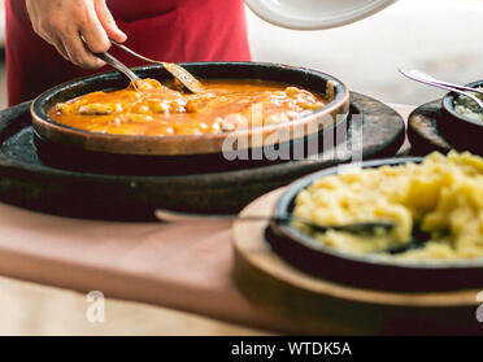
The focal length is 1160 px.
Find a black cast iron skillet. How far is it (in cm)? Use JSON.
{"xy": [200, 140], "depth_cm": 110.8}
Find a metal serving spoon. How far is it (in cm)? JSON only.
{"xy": [281, 219], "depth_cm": 96.5}
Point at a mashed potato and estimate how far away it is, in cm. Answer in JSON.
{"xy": [442, 206], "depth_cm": 97.6}
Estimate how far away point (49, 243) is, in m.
1.065
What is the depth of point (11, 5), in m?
1.565
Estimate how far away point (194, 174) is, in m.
1.115
